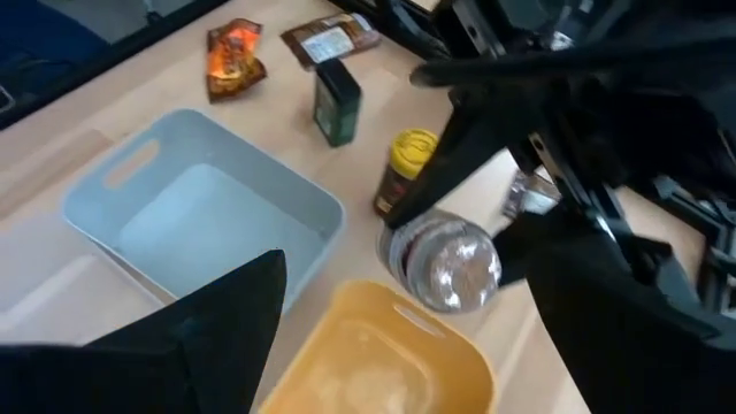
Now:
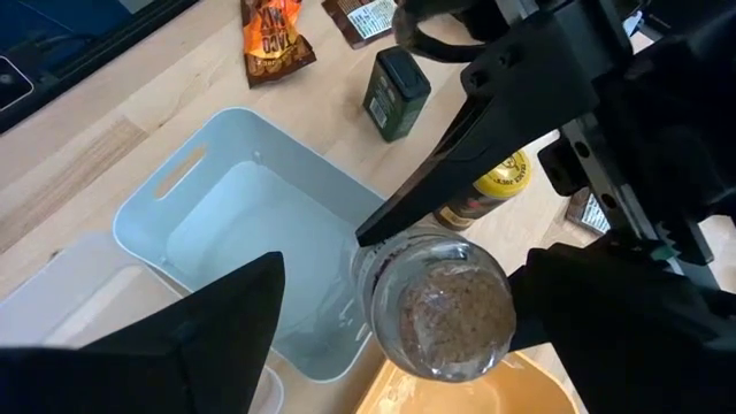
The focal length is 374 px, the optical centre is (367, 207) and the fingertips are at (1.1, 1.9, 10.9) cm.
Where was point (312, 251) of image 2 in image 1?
[258, 242]
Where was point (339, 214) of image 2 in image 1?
[285, 209]
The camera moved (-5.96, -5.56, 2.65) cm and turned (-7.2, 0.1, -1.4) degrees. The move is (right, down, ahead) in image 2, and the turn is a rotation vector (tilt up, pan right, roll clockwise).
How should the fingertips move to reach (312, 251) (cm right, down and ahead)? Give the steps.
Match in image 1: (258, 242)
Lens distortion: small
With the camera's turn undone = (258, 242) rotated by (7.2, -0.1, 1.4) degrees = (257, 192)
Disparity in y = 192 − 251 = -59 px
Pixels from centre = 192 − 207 = -15 px
Depth = (focal length × move down − pixels from centre × move ahead) ÷ disparity = (374 × (-5.56) − (-15) × 2.65) ÷ (-59) = (-2079.44 − (-39.75)) ÷ (-59) = -2039.69 ÷ (-59) = 34.6 cm
Right of the camera = (x − centre x) × depth ÷ focal length = (312 − 367) × 34.6 ÷ 374 = -5.1 cm
Down from the camera = (y − centre y) × depth ÷ focal length = (251 − 207) × 34.6 ÷ 374 = 4.1 cm
Offset = (right, down, depth) − fingertips = (-5.1, 4.1, 34.6) − (1.1, 1.9, 10.9) = (-6.2, 2.2, 23.7) cm
Would the fingertips close on that exact spot? no
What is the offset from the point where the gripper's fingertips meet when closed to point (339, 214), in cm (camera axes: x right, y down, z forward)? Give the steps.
Match in image 1: (285, 209)
Lens distortion: small
With the camera's turn undone = (285, 209) rotated by (7.2, -0.1, 1.4) degrees = (284, 160)
Disparity in x = 284 − 339 = -55 px
Pixels from centre = 284 − 367 = -83 px
Depth = (focal length × move right − pixels from centre × move ahead) ÷ disparity = (374 × (-5.96) − (-83) × 2.65) ÷ (-55) = (-2229.04 − (-219.95)) ÷ (-55) = -2009.09 ÷ (-55) = 36.5 cm
Right of the camera = (x − centre x) × depth ÷ focal length = (339 − 367) × 36.5 ÷ 374 = -2.7 cm
Down from the camera = (y − centre y) × depth ÷ focal length = (214 − 207) × 36.5 ÷ 374 = 0.7 cm
Offset = (right, down, depth) − fingertips = (-2.7, 0.7, 36.5) − (1.1, 1.9, 10.9) = (-3.8, -1.2, 25.6) cm
Would the fingertips close on that exact spot? no
